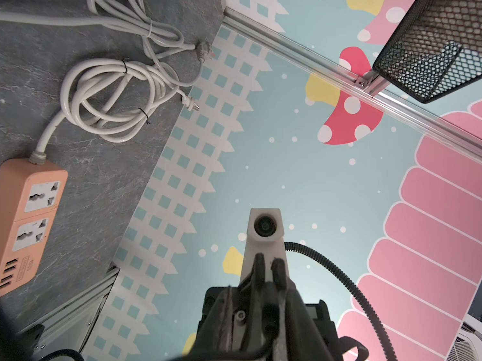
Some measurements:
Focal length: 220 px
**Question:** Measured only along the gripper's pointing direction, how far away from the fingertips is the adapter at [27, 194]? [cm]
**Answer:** 14.3 cm

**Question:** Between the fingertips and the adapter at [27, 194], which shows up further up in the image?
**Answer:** the adapter at [27, 194]

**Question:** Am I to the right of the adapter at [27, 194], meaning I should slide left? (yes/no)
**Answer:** yes

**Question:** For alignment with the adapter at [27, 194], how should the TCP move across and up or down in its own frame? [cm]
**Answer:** 25.1 cm left, 3.0 cm down

